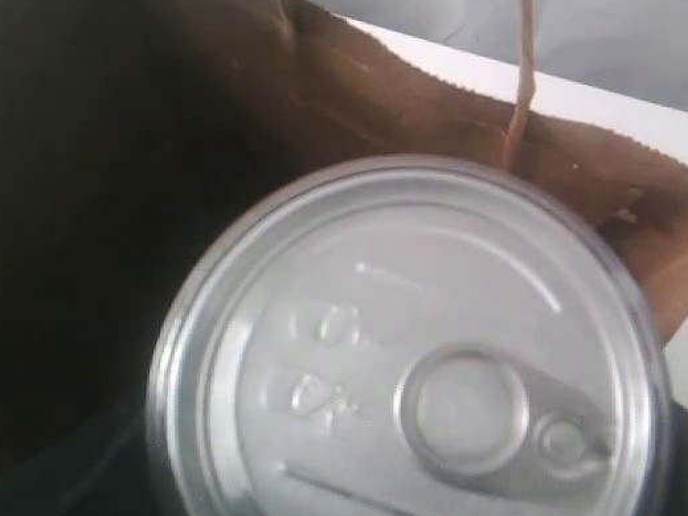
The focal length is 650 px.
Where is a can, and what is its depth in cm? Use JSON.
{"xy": [408, 389], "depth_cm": 10.6}
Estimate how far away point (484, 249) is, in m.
0.114
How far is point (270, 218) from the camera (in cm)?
10.9
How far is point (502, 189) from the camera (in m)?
0.114
